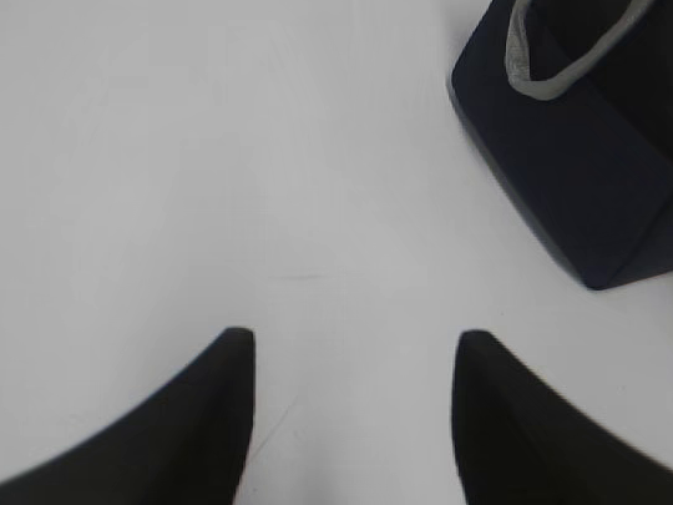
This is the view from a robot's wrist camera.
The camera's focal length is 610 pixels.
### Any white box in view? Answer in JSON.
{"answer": false}

### Depth reading at the lunch bag, in cm? Answer in JSON.
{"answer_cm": 36.7}

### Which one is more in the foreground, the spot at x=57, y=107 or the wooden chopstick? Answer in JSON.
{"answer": null}

